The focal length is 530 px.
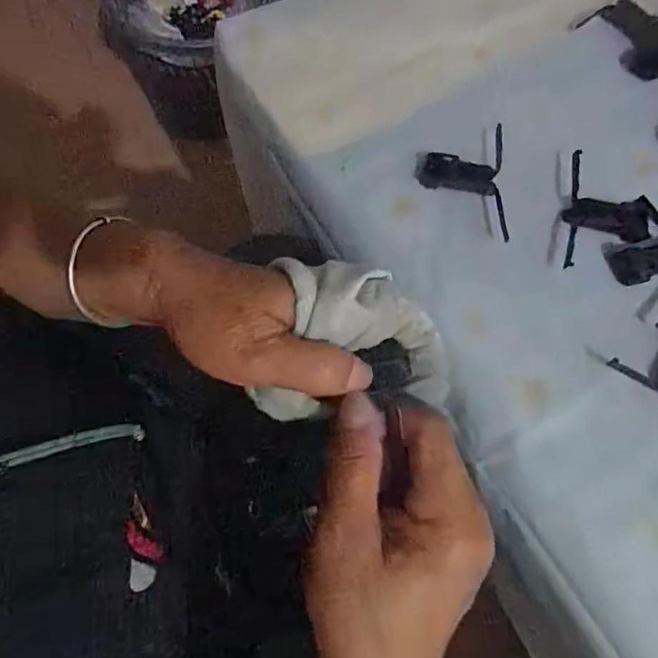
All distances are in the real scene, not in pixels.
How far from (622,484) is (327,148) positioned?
25.4 cm

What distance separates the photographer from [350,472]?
8.81 inches

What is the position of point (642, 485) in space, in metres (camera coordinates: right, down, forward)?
(0.160, 0.078, 0.306)

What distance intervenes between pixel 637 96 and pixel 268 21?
0.273 meters

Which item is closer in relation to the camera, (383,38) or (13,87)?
(383,38)

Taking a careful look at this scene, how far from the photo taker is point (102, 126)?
3.138 ft

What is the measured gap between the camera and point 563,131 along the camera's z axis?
0.372 m

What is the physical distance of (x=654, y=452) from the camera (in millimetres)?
312

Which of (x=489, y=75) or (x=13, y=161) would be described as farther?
(x=13, y=161)

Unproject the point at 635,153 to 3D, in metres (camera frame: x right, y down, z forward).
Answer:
(0.207, -0.124, 0.375)

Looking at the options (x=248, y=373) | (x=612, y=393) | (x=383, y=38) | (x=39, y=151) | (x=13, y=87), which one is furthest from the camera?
(x=39, y=151)

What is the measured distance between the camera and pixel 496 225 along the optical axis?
1.118ft

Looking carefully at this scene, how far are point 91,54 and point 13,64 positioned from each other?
14.2 cm

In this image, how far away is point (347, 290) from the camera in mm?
217

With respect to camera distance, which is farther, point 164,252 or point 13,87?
point 13,87

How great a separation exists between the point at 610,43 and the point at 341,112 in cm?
21.9

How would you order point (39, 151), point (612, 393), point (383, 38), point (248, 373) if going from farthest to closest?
point (39, 151)
point (383, 38)
point (612, 393)
point (248, 373)

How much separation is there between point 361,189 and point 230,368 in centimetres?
17.0

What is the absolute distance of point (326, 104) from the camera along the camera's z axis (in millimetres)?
349

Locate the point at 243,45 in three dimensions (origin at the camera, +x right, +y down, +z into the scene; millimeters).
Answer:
(-63, -206, 355)

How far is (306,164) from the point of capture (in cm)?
34.1

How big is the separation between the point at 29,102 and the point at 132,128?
0.624 ft

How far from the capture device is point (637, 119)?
38.6 cm
